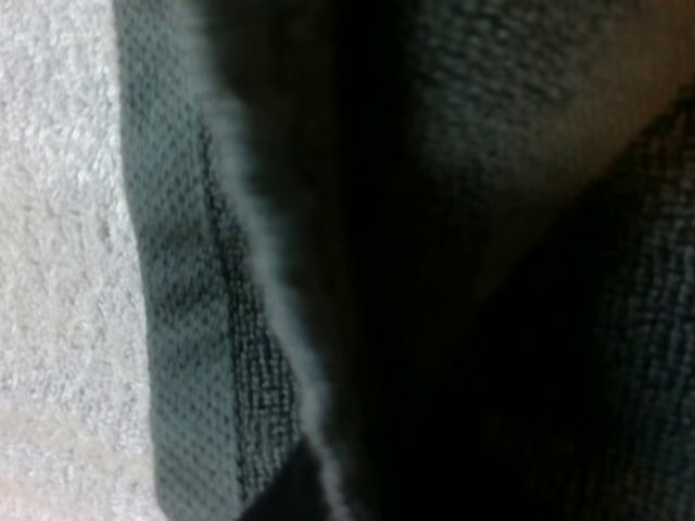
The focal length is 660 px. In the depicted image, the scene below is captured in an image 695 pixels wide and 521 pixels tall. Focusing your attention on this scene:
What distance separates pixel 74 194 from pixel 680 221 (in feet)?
0.41

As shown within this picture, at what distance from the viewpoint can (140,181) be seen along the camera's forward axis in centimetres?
14.0

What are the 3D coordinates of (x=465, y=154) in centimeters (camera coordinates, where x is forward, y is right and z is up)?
(9.9, 1.7, 1.7)

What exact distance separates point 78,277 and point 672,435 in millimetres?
131

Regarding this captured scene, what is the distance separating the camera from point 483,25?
0.307 ft

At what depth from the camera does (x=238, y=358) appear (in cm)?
14.4

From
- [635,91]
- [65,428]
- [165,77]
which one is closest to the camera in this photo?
[635,91]

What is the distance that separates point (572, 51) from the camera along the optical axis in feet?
0.30

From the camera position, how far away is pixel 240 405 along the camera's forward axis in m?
0.15

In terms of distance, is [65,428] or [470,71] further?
[65,428]

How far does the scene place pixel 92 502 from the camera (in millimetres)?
198

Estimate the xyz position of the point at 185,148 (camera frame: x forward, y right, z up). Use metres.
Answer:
(0.131, -0.034, 0.024)

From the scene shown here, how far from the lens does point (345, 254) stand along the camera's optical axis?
113 millimetres

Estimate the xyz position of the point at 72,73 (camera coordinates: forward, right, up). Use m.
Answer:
(0.144, -0.061, 0.043)

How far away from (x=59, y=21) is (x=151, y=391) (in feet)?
0.28

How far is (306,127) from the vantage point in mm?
107

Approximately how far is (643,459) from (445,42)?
74mm

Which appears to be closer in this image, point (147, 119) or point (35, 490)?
point (147, 119)

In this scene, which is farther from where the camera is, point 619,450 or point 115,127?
point 115,127

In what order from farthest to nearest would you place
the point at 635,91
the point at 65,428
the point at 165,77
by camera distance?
the point at 65,428 > the point at 165,77 > the point at 635,91

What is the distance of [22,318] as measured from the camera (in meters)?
0.18

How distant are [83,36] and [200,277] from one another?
2.19 inches
